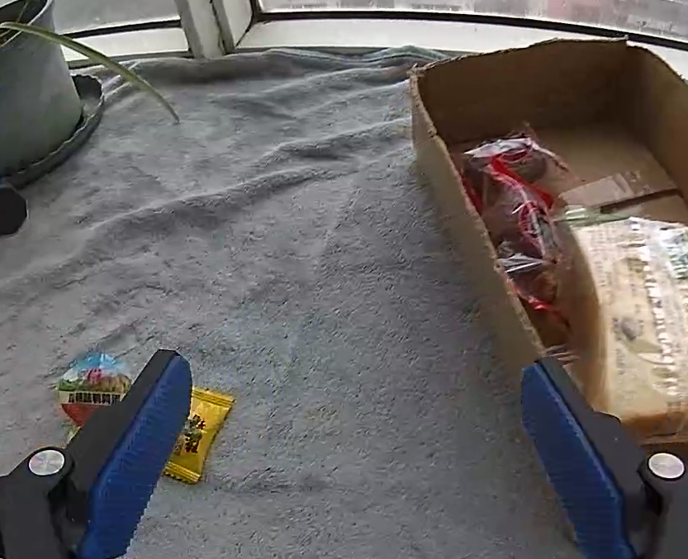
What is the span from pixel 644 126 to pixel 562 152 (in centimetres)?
6.6

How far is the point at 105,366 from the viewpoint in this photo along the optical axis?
0.23 metres

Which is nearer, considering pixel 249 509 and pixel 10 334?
pixel 249 509

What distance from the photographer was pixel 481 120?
11.92 inches

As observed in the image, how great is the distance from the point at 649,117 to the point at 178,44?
40.5cm

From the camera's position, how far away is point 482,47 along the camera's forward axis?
36.4cm

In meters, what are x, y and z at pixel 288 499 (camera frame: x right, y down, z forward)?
(-0.024, 0.095, 0.205)

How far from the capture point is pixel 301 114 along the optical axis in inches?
14.06

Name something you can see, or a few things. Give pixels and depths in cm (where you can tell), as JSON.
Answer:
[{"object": "yellow candy", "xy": [196, 435]}, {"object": "potted plant", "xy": [1, 100], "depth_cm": 30.0}, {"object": "wrapped cracker pack", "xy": [666, 319], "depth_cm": 18.0}]

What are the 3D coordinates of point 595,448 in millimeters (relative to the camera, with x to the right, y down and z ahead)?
(43, 31, 78)

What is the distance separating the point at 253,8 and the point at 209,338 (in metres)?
0.31

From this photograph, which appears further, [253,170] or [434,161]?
[253,170]

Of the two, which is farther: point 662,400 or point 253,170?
point 253,170

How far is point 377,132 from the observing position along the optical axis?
1.073ft

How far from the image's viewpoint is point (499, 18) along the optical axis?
1.208ft

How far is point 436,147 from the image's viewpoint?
0.783 feet

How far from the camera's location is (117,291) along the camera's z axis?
28.2 cm

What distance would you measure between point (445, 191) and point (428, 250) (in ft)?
0.12
